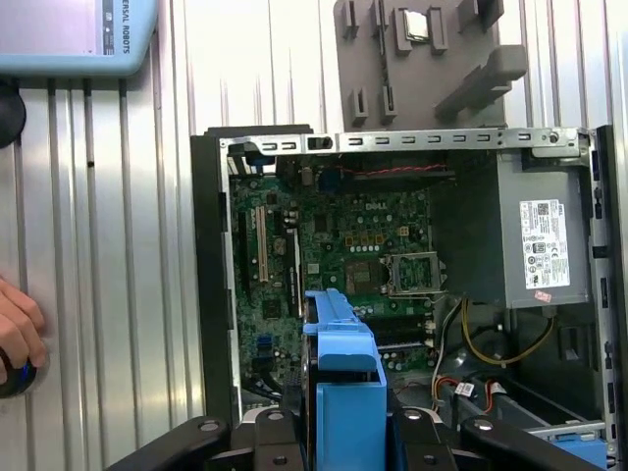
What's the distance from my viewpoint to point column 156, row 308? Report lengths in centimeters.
46.2 cm

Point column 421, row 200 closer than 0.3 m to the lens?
No

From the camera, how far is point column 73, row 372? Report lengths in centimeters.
45.0 cm

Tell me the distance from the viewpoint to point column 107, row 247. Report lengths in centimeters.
45.8 cm

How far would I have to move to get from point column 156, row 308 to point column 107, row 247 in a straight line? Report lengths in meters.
0.092 m

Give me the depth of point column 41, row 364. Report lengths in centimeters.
42.4 cm

